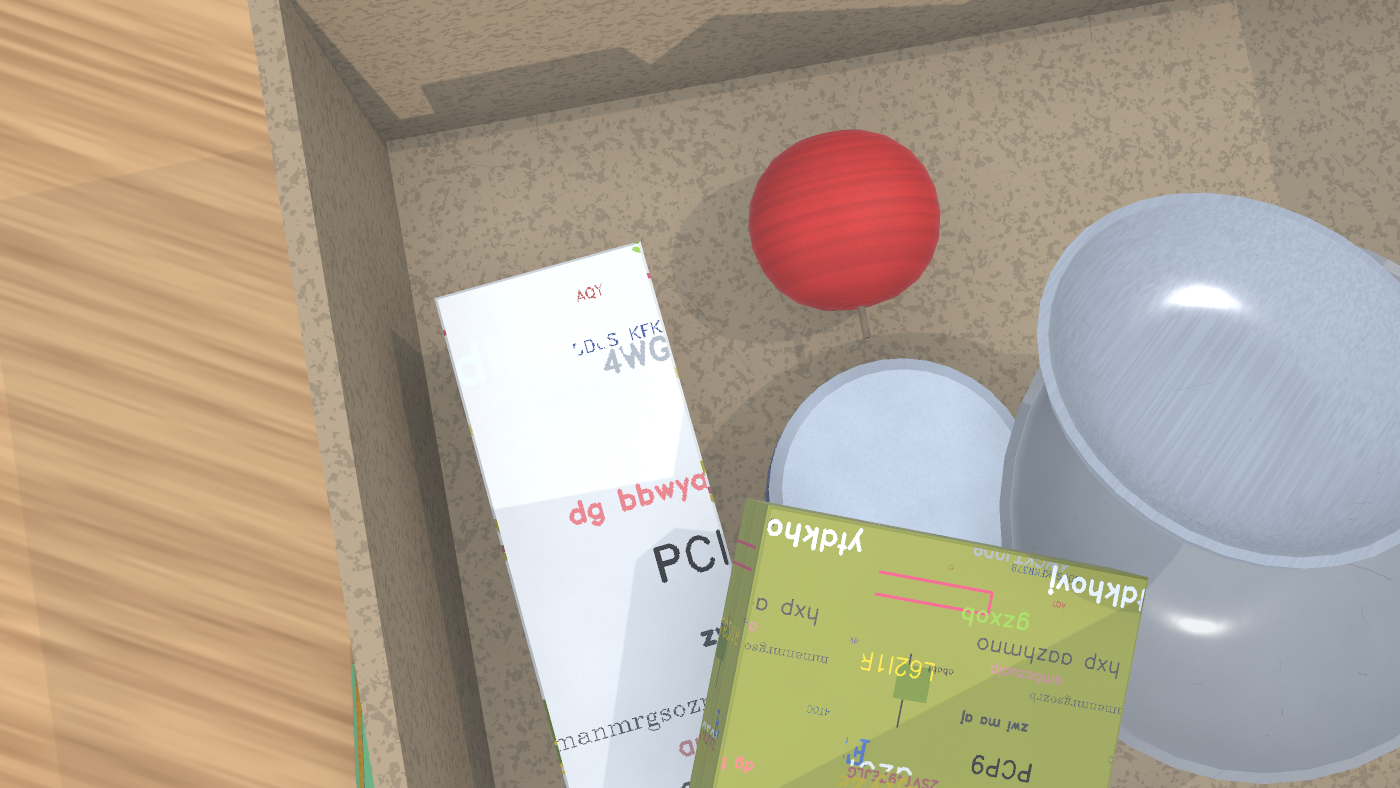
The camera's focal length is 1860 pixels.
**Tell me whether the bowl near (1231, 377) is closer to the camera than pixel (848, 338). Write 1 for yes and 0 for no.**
1

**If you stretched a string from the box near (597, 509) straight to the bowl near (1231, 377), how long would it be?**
0.179m

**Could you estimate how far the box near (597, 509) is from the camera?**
0.526m

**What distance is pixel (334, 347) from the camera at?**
0.456m

